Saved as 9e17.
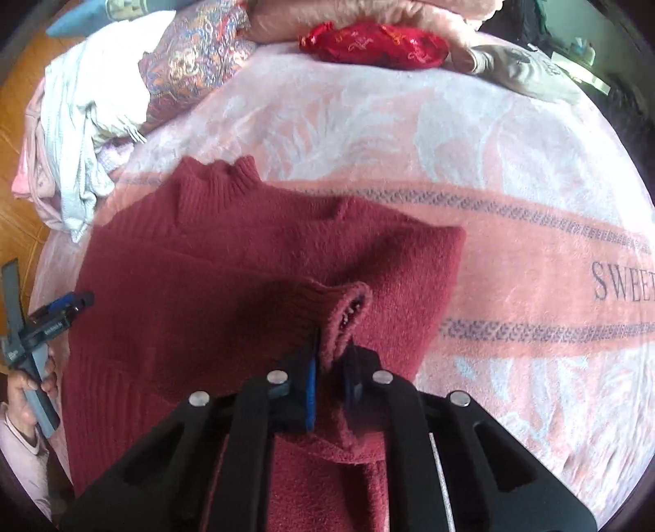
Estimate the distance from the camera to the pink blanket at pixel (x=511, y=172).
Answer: 0.195 m
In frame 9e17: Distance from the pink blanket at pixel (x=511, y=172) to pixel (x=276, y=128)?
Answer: 0.288 m
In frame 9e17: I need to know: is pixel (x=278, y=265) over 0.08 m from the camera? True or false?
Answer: True
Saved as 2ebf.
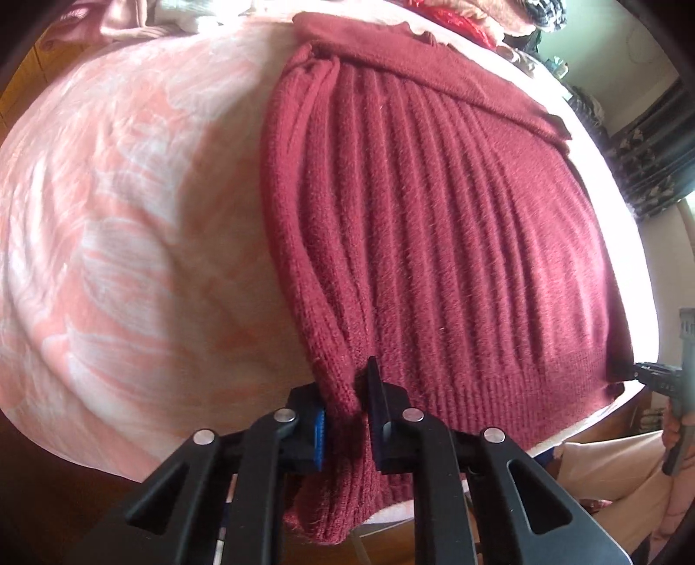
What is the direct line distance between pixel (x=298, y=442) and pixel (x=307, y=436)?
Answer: 0.004 m
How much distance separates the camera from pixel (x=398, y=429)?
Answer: 0.076 m
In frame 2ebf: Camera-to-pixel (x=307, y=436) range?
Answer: 0.074 m
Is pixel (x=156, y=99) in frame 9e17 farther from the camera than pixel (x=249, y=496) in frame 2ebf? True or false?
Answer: True
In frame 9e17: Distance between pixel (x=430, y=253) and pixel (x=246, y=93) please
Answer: 0.421 m
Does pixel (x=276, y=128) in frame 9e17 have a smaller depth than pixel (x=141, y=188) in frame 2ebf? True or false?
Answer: False
